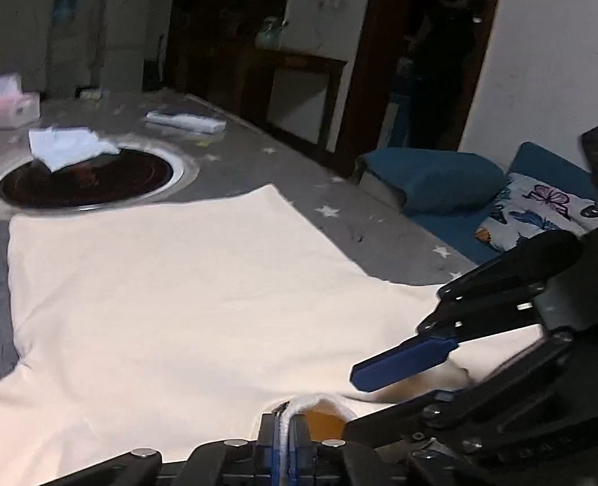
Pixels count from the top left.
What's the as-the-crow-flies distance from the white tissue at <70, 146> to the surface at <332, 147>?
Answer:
about 232.3 centimetres
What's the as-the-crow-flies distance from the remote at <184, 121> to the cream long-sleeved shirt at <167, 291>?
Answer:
about 53.3 centimetres
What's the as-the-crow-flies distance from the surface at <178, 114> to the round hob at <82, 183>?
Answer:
about 41.8 centimetres
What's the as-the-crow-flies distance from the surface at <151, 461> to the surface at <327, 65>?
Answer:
about 268.2 centimetres
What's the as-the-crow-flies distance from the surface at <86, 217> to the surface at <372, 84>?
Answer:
about 247.8 centimetres
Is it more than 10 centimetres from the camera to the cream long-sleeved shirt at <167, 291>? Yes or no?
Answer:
yes
